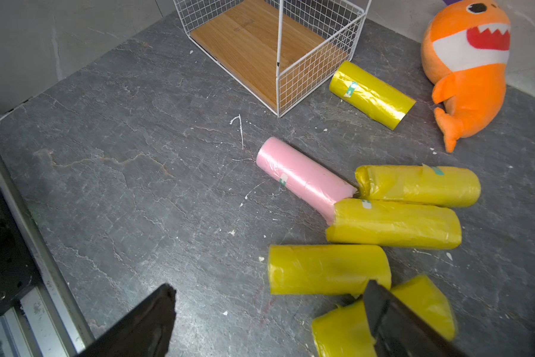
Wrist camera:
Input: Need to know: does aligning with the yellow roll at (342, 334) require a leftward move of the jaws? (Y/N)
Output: N
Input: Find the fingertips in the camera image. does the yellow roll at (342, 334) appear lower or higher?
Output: lower
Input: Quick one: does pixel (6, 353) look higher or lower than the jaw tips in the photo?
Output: lower
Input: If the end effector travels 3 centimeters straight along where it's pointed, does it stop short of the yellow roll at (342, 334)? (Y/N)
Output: Y
